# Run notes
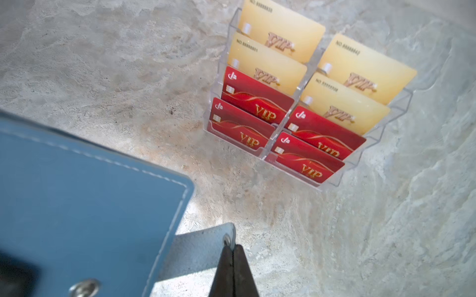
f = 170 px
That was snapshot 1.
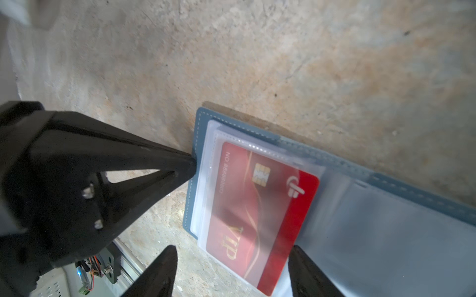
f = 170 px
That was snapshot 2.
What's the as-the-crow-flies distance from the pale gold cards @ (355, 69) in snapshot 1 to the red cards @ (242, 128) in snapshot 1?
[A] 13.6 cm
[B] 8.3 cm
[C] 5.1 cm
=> [A]
